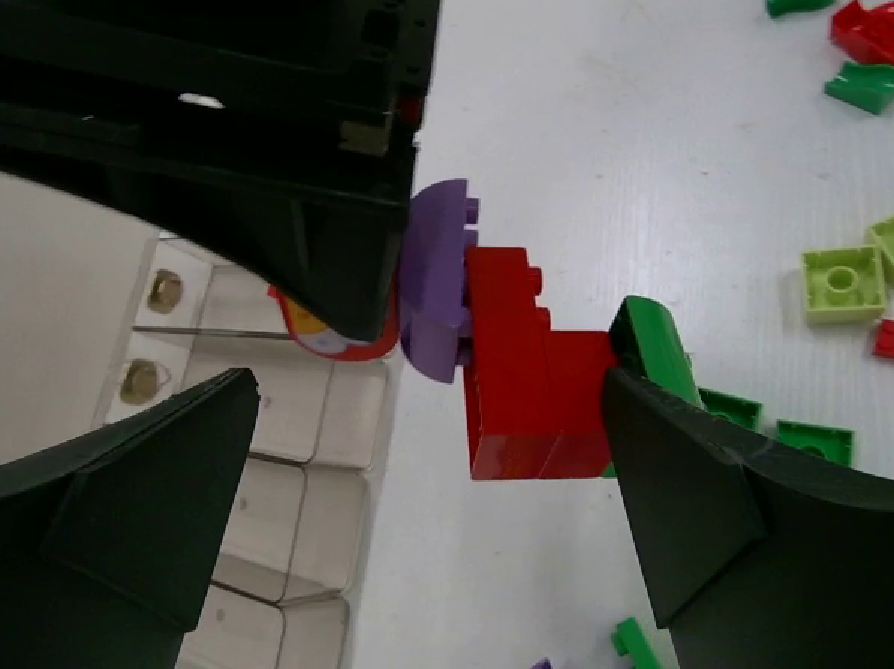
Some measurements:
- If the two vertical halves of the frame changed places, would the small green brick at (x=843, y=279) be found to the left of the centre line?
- Yes
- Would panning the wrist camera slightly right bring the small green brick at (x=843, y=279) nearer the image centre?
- Yes
